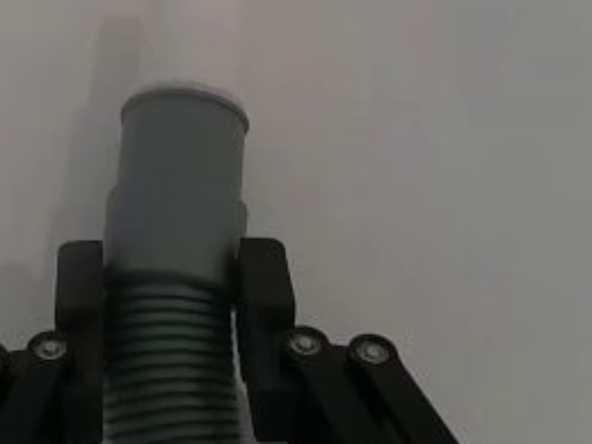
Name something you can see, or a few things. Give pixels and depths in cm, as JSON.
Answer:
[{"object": "grey cuff", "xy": [177, 156], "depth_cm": 16.4}]

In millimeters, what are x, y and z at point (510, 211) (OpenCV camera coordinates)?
(43, -2, 194)

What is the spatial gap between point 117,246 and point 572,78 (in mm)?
110

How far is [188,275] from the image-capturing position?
0.157 metres

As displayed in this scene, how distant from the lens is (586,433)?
18.0 cm

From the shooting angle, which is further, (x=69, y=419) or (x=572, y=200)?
(x=572, y=200)

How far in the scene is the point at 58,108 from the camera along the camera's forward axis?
18.0cm

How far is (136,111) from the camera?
17.0 cm

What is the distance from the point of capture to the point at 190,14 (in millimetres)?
179

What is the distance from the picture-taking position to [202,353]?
6.07 inches

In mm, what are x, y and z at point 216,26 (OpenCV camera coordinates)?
(-16, -39, 180)

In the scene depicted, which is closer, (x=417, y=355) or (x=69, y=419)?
(x=69, y=419)

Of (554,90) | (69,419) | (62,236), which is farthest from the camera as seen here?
(554,90)

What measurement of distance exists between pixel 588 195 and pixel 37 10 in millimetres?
123

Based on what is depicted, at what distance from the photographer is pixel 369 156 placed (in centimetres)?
19.1

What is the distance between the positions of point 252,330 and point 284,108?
5.8cm

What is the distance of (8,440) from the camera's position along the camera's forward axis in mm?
120

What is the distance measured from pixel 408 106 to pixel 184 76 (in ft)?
0.170
